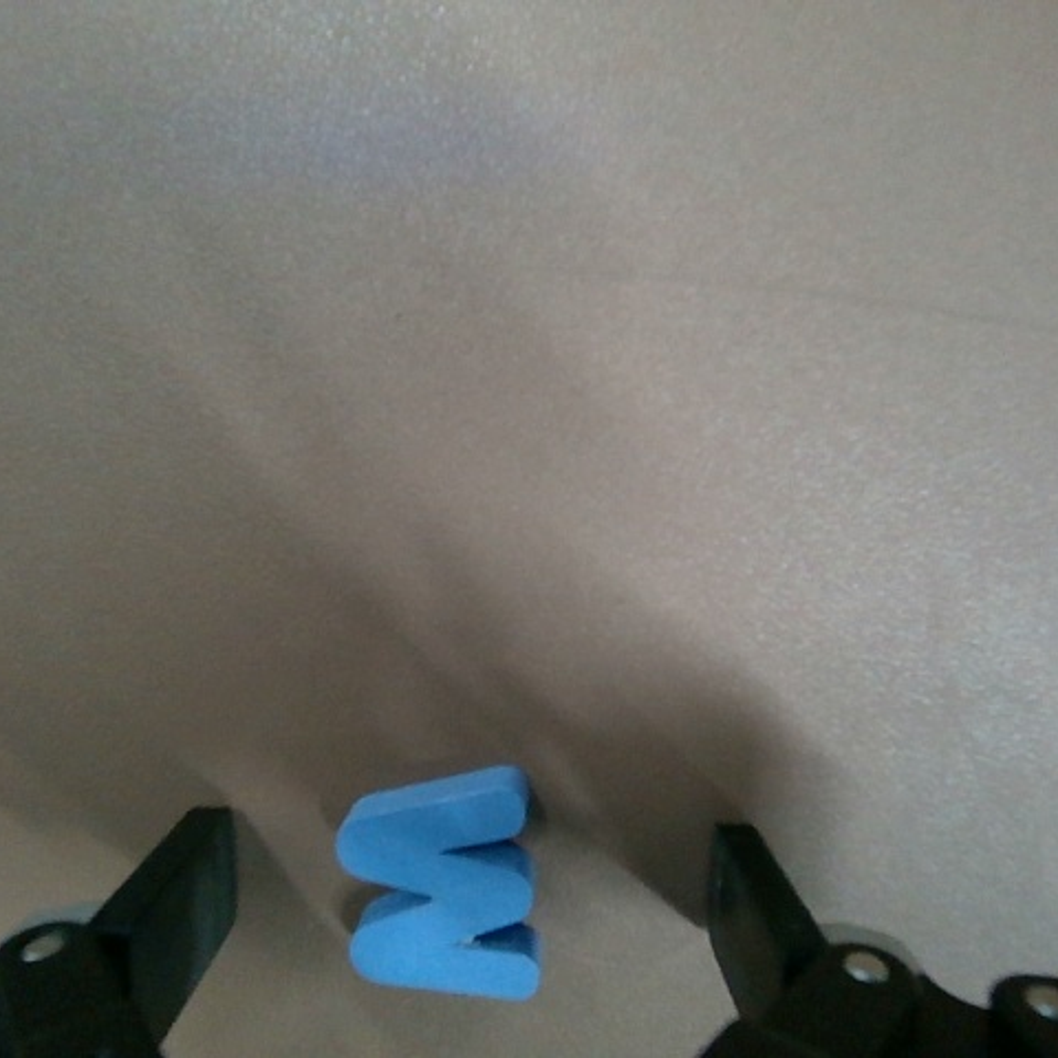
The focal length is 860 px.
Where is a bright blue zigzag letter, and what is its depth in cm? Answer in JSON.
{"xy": [435, 843], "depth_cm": 13.7}
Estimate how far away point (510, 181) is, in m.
0.126
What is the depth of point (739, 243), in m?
0.126
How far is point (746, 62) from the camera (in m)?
0.121
